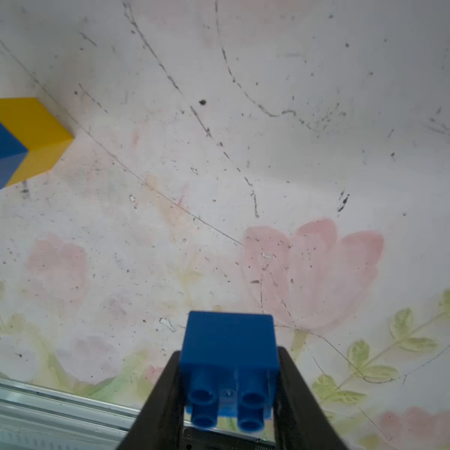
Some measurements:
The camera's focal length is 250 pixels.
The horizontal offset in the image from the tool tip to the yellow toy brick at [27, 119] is 116 mm to the left.
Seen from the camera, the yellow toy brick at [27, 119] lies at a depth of 146 mm.
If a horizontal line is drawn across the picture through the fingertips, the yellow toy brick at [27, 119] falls above it.
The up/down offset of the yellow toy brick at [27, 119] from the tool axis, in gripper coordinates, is 71 mm up.
